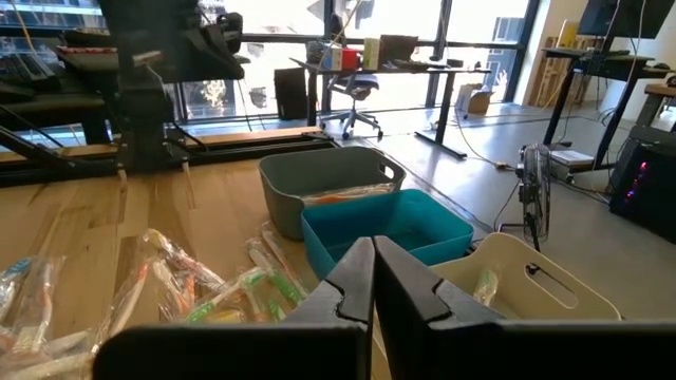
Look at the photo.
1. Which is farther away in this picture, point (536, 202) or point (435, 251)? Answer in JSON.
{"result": "point (536, 202)"}
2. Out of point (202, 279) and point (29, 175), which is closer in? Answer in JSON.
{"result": "point (202, 279)"}
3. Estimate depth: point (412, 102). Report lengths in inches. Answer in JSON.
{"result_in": 167.2}
